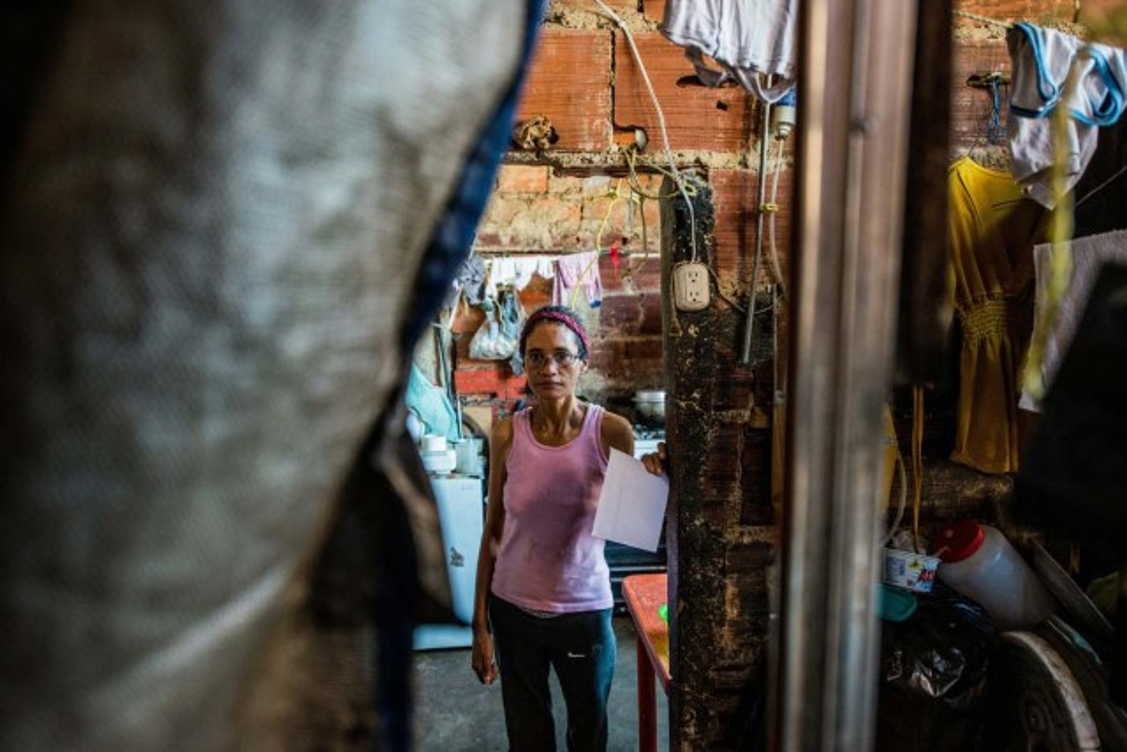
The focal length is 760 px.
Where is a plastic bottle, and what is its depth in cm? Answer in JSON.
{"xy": [992, 575], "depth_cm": 152.1}
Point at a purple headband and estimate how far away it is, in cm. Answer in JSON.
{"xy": [557, 319], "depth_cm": 204.8}
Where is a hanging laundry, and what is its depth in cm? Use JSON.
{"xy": [990, 309], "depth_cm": 155.3}
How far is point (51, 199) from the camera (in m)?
0.431
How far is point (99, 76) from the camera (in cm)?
43.2
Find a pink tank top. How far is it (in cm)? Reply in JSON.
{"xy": [553, 522], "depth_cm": 195.0}
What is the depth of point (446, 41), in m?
0.452
